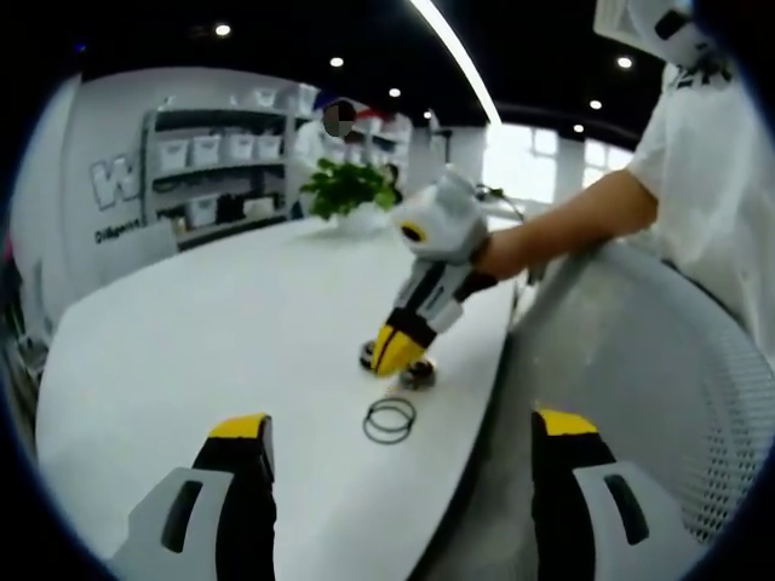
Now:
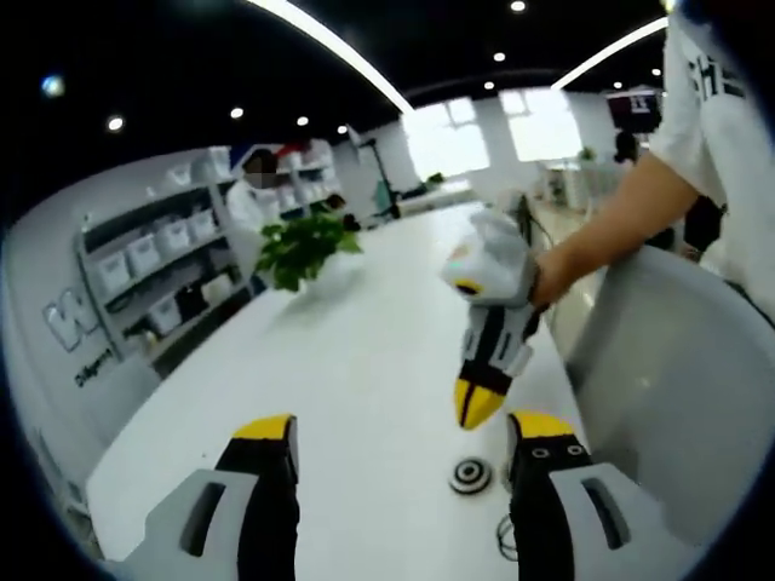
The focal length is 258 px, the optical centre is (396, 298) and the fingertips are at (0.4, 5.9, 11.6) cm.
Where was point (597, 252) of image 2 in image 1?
[558, 237]
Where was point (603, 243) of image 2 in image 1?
[565, 230]
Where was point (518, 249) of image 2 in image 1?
[470, 207]
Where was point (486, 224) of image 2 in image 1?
[445, 177]
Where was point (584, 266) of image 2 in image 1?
[543, 249]
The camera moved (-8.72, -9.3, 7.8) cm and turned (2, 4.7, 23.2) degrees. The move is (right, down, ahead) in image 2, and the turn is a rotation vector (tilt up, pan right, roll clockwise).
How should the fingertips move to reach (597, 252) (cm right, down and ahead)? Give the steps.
Match in image 1: (558, 237)
Lens distortion: too large to triangulate
Depth by eye ≈ 21.1 cm
Right of the camera ≈ 21.5 cm
Down from the camera ≈ -4.9 cm
From the fingertips = (right, down, depth) − fingertips = (21.5, -4.9, 21.1) − (0.4, 5.9, 11.6) = (21.1, -10.8, 9.5) cm
Would the fingertips close on that exact spot? no
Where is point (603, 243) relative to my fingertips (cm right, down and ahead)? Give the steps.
Match in image 1: (565, 230)
Lens distortion: too large to triangulate
Depth by eye ≈ 20.5 cm
Right of the camera ≈ 22.1 cm
Down from the camera ≈ -5.8 cm
From the fingertips = (right, down, depth) − fingertips = (22.1, -5.8, 20.5) − (0.4, 5.9, 11.6) = (21.7, -11.7, 8.9) cm
Would the fingertips close on that exact spot? no
